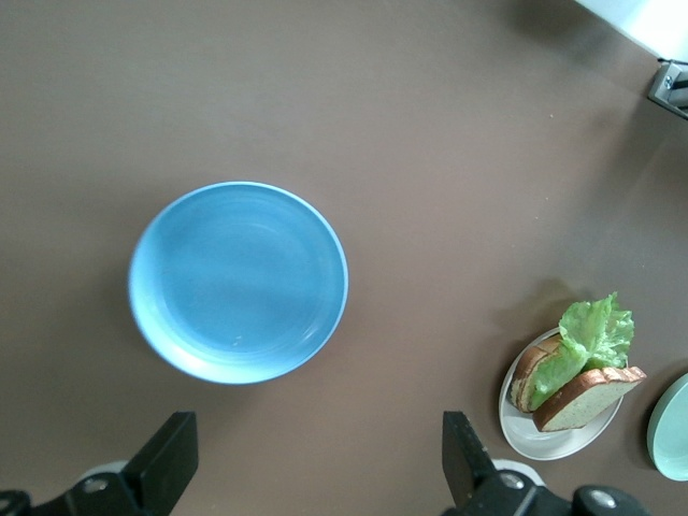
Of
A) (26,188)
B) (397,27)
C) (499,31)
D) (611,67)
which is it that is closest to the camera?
(26,188)

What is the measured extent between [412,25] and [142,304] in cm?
36.6

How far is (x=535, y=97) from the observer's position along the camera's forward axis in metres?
0.452

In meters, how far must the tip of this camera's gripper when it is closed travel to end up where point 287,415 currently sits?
0.326

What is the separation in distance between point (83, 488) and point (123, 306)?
32.6cm

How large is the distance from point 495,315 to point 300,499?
324mm

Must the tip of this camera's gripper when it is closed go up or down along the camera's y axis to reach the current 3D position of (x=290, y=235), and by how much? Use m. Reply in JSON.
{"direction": "up", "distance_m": 0.088}

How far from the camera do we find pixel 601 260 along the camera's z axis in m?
0.531

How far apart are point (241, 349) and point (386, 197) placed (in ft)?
0.708

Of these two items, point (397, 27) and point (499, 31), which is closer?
point (397, 27)

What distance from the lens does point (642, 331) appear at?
58.2cm

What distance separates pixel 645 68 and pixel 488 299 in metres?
0.322

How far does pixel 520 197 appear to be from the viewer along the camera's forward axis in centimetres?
47.7

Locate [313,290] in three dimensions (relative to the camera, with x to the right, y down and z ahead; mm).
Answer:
(-35, 29, 424)

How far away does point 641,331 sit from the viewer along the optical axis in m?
0.581

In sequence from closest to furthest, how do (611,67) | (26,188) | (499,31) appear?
(26,188) → (499,31) → (611,67)

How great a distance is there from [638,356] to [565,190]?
11.35 inches

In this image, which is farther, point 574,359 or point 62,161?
point 574,359

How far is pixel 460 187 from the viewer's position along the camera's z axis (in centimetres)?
45.4

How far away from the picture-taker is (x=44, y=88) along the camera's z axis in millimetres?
335

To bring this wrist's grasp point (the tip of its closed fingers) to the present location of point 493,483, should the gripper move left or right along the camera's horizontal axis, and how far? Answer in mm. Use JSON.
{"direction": "right", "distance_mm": 47}

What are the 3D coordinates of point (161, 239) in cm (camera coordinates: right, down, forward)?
(-16.6, -2.1, 37.0)

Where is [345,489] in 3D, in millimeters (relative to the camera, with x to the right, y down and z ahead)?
(-2, 281, 512)

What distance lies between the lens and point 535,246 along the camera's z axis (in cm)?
50.0

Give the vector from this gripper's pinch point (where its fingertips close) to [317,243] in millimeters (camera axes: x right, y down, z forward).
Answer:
(-19, -81, 245)

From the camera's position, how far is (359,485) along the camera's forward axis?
516 mm
